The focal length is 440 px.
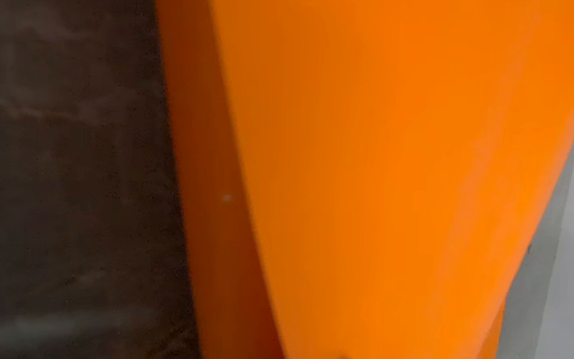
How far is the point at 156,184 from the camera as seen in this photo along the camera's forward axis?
80 mm

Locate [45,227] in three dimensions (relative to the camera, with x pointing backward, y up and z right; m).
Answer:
(-0.068, -0.006, -0.034)

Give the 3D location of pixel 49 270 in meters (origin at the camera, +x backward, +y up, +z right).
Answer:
(-0.070, -0.012, -0.034)

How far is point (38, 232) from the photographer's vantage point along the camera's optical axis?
68 millimetres

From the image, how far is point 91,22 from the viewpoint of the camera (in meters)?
0.07

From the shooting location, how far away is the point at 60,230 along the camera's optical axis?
7.0cm

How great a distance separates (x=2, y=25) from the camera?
0.06m

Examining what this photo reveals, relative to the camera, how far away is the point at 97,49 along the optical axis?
6.8 cm

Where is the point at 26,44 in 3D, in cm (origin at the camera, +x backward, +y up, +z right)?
(-6.1, 1.7, -3.4)

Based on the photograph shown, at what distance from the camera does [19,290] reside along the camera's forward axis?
67 millimetres

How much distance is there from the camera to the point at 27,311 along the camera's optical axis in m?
0.07

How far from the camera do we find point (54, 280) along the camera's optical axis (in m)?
0.07
